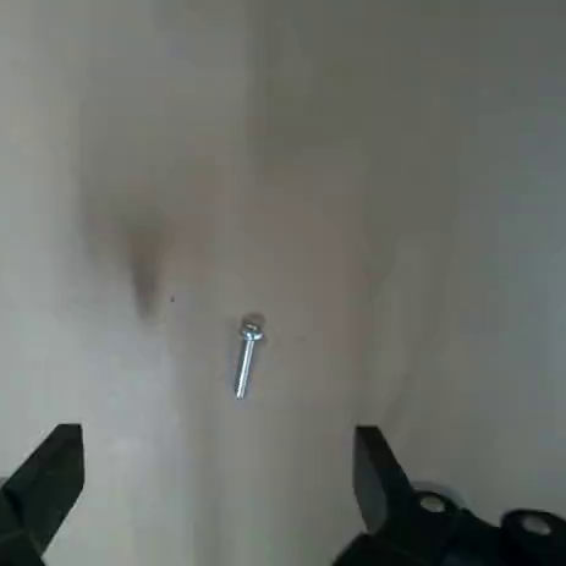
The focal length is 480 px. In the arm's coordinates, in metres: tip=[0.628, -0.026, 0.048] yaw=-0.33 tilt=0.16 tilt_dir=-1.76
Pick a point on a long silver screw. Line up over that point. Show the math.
Long silver screw: at (251, 330)
Where the gripper would land: (226, 368)
Error right in the image: about 0.011 m
Error up in the image: about 0.017 m
Image right, in the arm's axes = (cos(yaw), sin(yaw)) = (cos(-0.33), sin(-0.33)) = (0.946, -0.324)
Image up, in the arm's axes = (-sin(yaw), cos(yaw)) = (0.324, 0.946)
Move = error right * image right + error up * image up = 0.011 * (0.946, -0.324) + 0.017 * (0.324, 0.946) = (0.016, 0.013) m
Target = tip + move = (0.628, -0.026) + (0.016, 0.013) = (0.644, -0.013) m
Length of the move = sqrt(0.016^2 + 0.013^2) = 0.021 m
Lined up before the move (within 0.02 m)? 0.021 >= 0.02, so no
